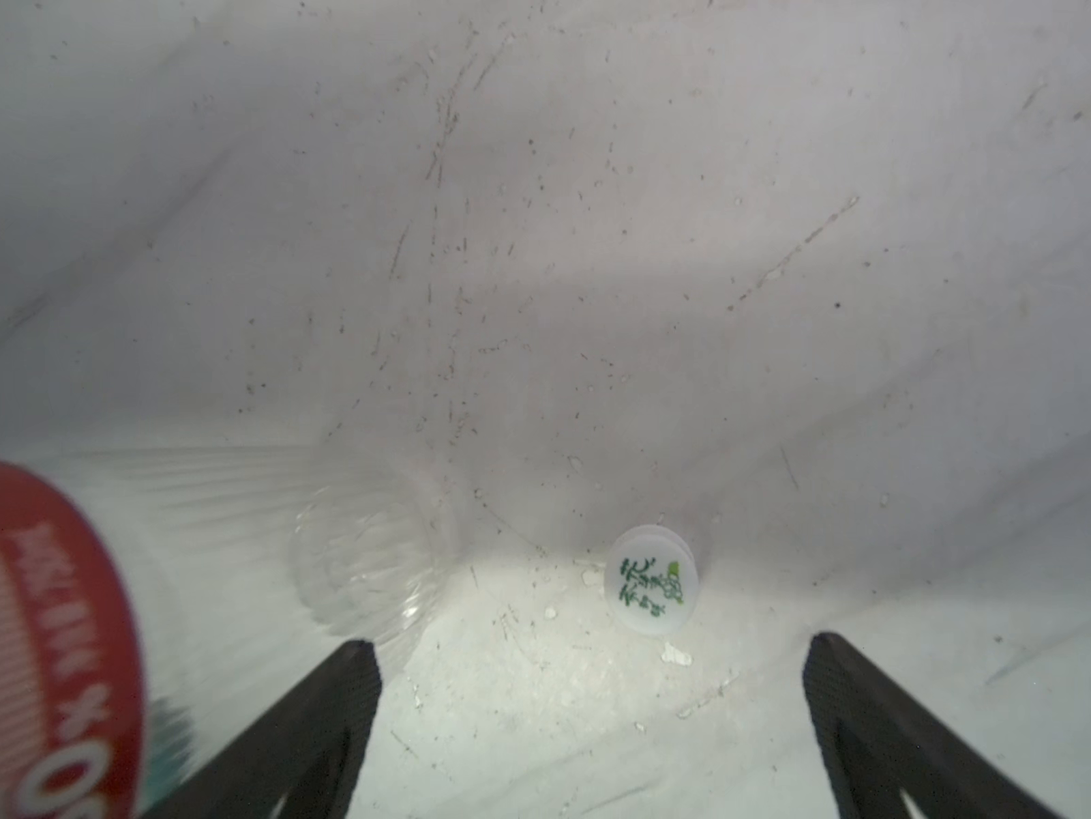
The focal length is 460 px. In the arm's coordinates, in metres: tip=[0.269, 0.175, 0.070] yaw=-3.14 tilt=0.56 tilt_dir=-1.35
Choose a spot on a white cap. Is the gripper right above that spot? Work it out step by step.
White cap: at (650, 575)
Going straight down, the gripper lands at: (611, 586)
Offset right in the picture: about 0.013 m
Offset up in the picture: about 0.004 m
Picture right, in the arm's axes = (cos(yaw), sin(yaw)) = (cos(-3.14), sin(-3.14)) = (-1.000, -0.002)
Picture up, in the arm's axes = (-sin(yaw), cos(yaw)) = (0.002, -1.000)
Move = offset right * picture right + offset up * picture up = 0.013 * (-1.000, -0.002) + 0.004 * (0.002, -1.000) = (-0.013, -0.004) m
Goal = tip + move = (0.269, 0.175) + (-0.013, -0.004) = (0.256, 0.171) m
Length of the move = sqrt((-0.013)^2 + (-0.004)^2) = 0.014 m
Lined up (within 0.02 m)? 0.014 < 0.02, so yes
